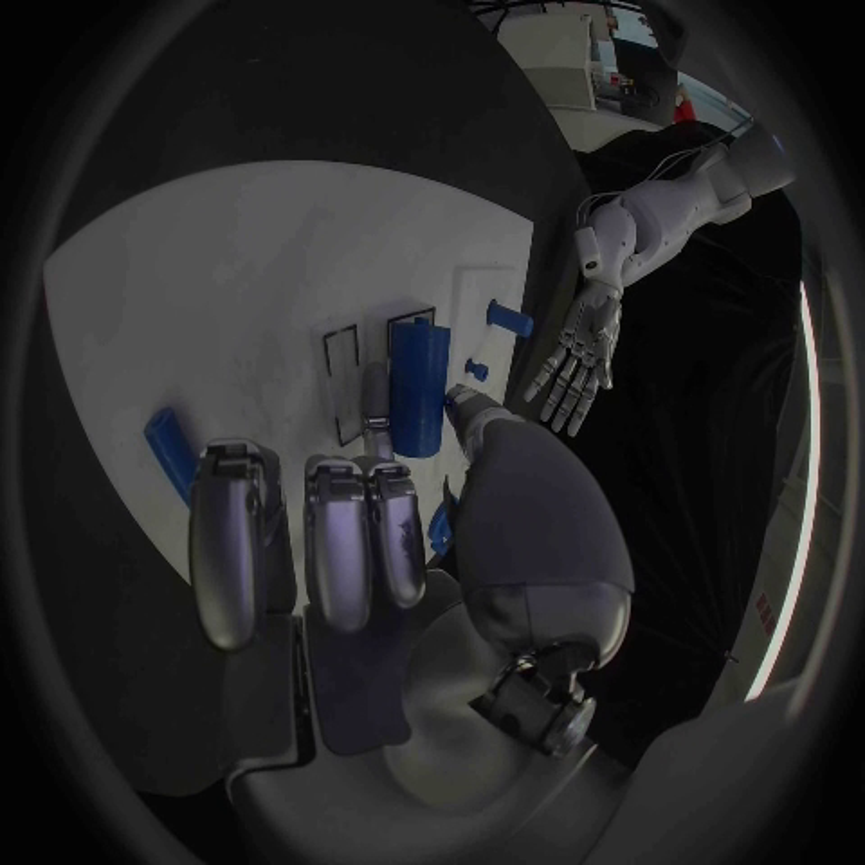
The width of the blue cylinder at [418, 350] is 1.2 inches.
